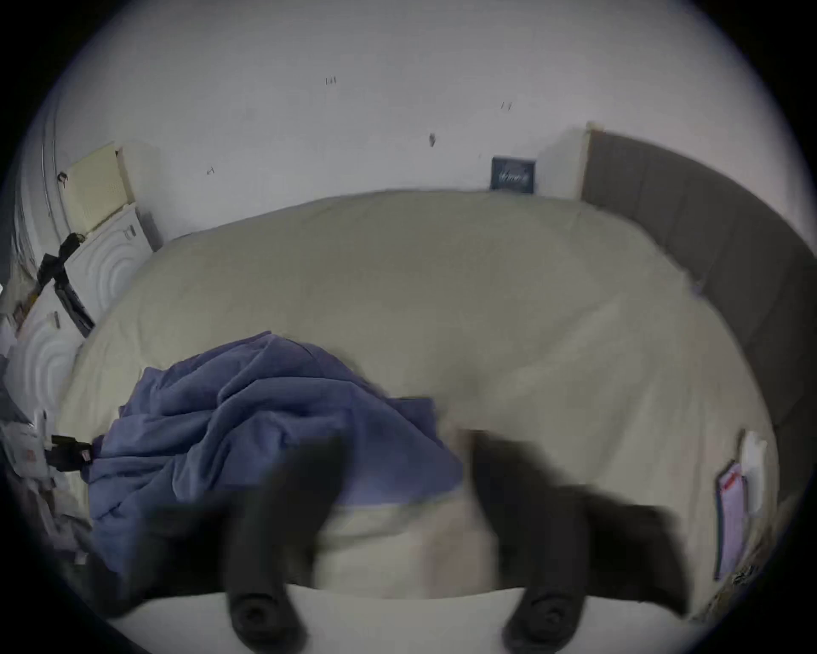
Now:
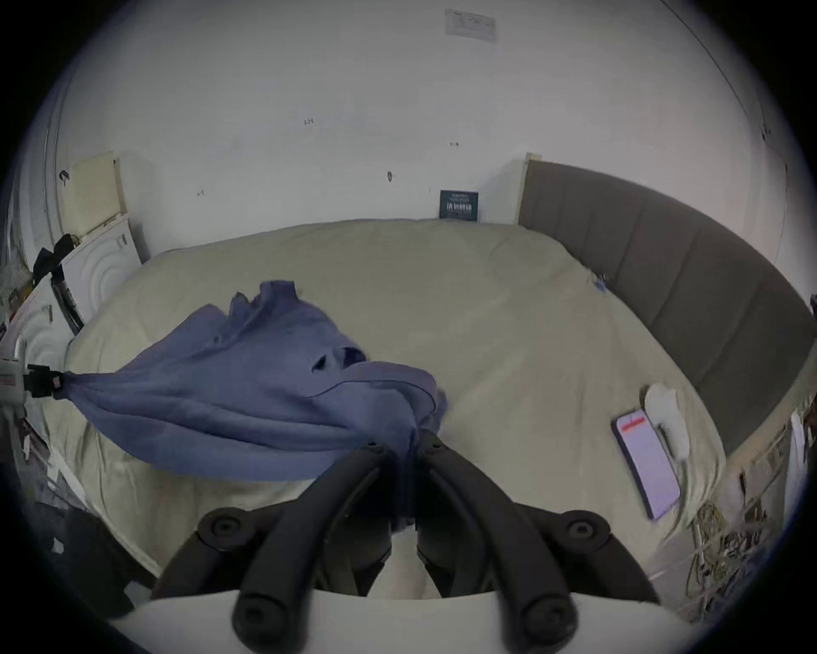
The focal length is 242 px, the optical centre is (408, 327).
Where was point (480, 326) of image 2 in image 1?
[599, 358]
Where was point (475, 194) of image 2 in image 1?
[532, 163]
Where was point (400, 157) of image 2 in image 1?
[442, 118]
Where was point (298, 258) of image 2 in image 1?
[324, 241]
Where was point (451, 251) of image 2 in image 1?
[526, 233]
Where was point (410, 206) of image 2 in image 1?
[457, 174]
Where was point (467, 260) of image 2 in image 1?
[550, 247]
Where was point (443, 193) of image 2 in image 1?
[496, 161]
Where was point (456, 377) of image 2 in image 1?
[583, 453]
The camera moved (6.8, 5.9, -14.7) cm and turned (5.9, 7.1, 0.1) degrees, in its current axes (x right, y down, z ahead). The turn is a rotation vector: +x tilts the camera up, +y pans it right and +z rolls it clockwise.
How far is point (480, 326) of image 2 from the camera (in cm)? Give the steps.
Match in image 1: (599, 358)
Lens distortion: too large to triangulate
Depth by eye ≈ 38.0 cm
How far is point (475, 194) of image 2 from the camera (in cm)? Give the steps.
Match in image 1: (532, 163)
Lens distortion: too large to triangulate
Depth by eye ≈ 95.8 cm
